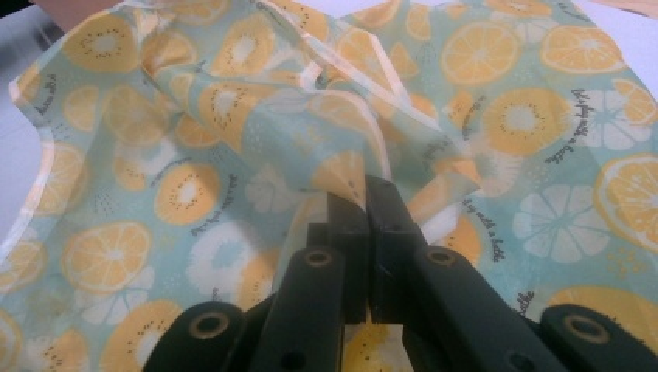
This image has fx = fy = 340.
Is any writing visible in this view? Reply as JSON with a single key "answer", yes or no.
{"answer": "yes"}
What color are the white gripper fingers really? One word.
Black
does the spot at pixel <84, 98> exceed 10 cm in distance from the camera
Answer yes or no.
yes
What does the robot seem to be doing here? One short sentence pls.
The gripper seems to be pinching and handling a thin, limp sheet of printed material.
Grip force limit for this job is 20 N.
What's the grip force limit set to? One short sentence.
The grip force limit is 20 N.
Pick the farther one: the spot at pixel <202, 177> or the spot at pixel <643, 165>.
the spot at pixel <202, 177>
Which is farther from the spot the photo was taken from, the spot at pixel <343, 179> or the limp fruit-print bag at <235, 126>?
the limp fruit-print bag at <235, 126>
